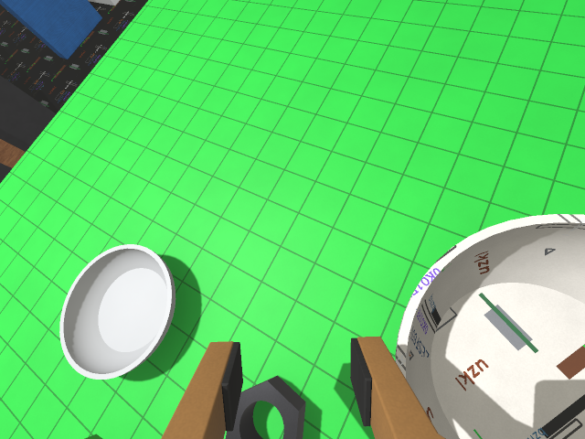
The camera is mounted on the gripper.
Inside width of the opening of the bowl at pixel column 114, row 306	82 millimetres
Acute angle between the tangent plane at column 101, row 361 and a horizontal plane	52°
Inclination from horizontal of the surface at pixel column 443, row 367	0°
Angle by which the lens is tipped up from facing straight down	24°
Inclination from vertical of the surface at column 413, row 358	26°
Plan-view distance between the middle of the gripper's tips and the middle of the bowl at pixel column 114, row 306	141 millimetres
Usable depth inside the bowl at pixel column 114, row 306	17 millimetres
